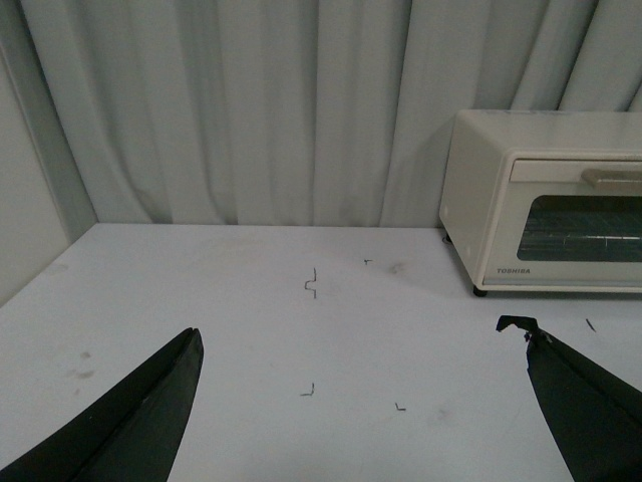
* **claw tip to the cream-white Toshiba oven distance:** 43.0 centimetres
